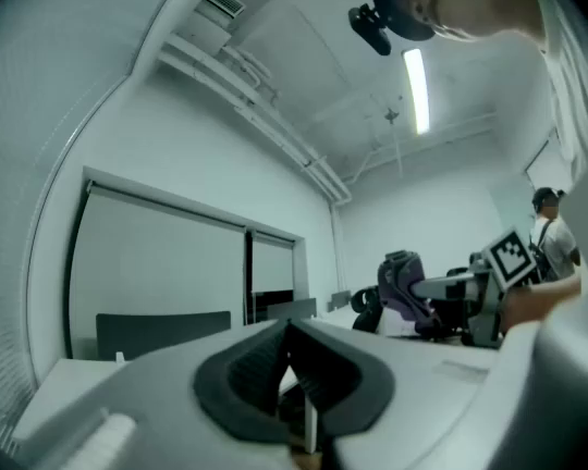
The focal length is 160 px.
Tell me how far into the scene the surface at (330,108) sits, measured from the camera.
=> 206 centimetres
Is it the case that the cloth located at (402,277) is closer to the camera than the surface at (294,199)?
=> Yes
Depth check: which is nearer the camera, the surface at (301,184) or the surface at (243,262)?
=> The surface at (243,262)
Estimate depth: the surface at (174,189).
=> 94 centimetres
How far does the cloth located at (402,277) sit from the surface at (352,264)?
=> 299 centimetres
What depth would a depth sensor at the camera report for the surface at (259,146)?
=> 185 centimetres
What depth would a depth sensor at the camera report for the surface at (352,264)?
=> 303 centimetres
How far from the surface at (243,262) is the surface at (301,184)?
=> 157 centimetres
